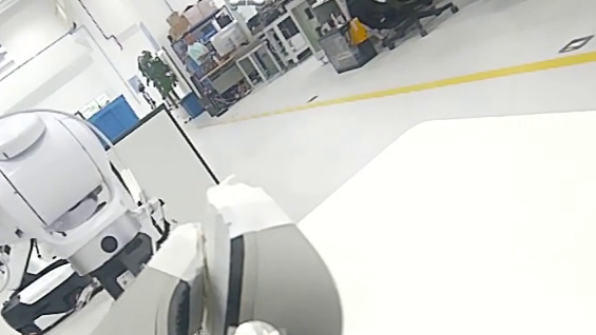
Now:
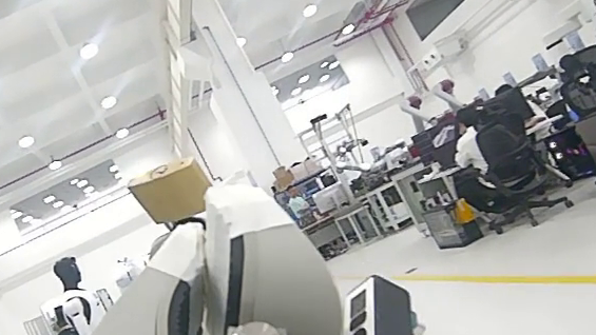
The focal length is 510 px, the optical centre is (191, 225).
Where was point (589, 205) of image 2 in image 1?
[473, 8]
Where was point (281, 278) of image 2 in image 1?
moved
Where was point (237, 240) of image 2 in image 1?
moved
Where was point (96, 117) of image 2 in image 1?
out of view
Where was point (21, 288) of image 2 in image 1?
out of view
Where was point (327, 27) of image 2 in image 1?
out of view
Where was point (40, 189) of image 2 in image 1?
out of view
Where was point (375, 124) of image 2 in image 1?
out of view
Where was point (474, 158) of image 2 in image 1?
out of view
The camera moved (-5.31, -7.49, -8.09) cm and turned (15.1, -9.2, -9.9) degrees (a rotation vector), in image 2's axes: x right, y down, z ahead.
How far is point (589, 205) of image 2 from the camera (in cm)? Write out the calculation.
Match in image 1: (473, 8)
Lens distortion: small
Without the rotation = (473, 8) rotated by (-15.1, 9.2, 9.9) degrees = (592, 198)
Disparity in y = 198 − 205 = -7 px, too small to triangulate
Estimated depth ≈ 421.0 cm
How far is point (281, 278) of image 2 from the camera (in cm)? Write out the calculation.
Match in image 1: it moved, so can't triangulate
Estimated depth ≈ 11.5 cm
